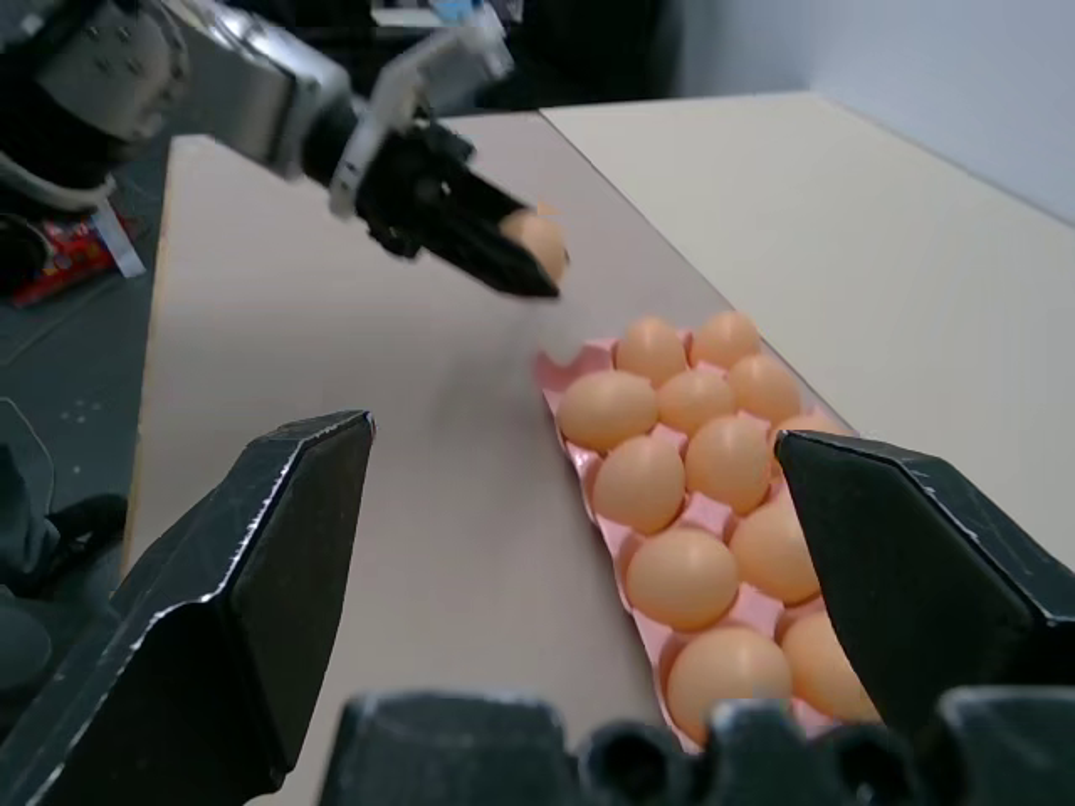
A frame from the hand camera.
object width the egg located at (681, 580): 4.1cm.
camera range to the egg located at (681, 580): 25.5cm.
